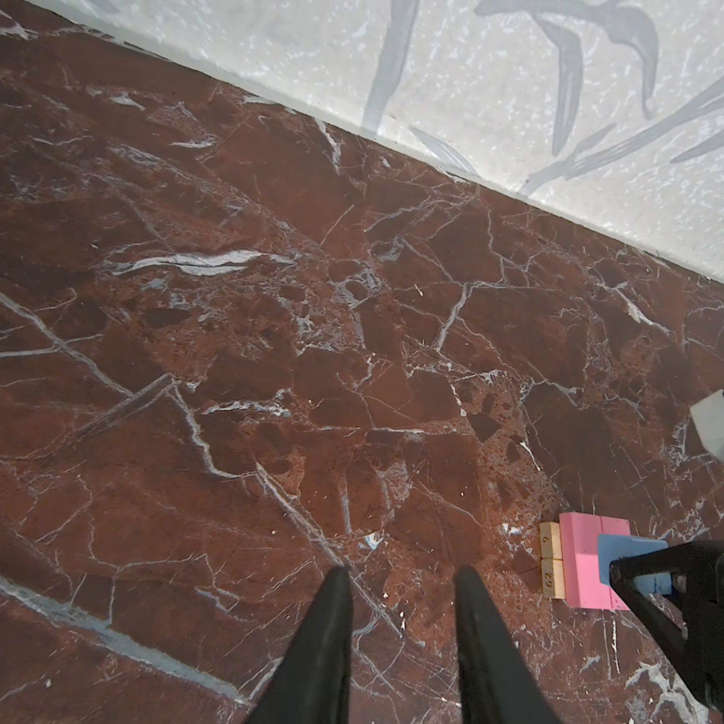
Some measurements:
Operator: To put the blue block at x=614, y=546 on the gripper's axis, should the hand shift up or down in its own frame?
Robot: down
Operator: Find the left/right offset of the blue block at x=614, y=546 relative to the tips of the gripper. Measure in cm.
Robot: 14.1 to the right
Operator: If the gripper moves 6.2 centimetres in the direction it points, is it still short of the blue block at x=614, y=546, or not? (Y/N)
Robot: Y
